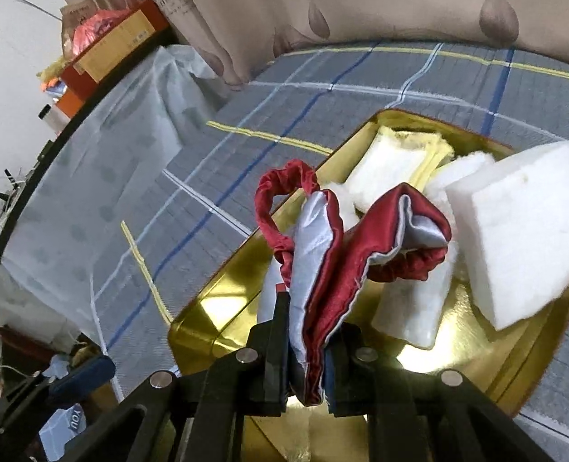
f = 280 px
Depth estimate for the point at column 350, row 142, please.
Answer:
Approx. 19.1 centimetres.
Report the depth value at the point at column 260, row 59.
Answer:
Approx. 50.5 centimetres.
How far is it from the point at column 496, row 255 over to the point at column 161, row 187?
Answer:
Approx. 42.1 centimetres.
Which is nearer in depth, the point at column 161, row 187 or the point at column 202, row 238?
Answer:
The point at column 202, row 238.
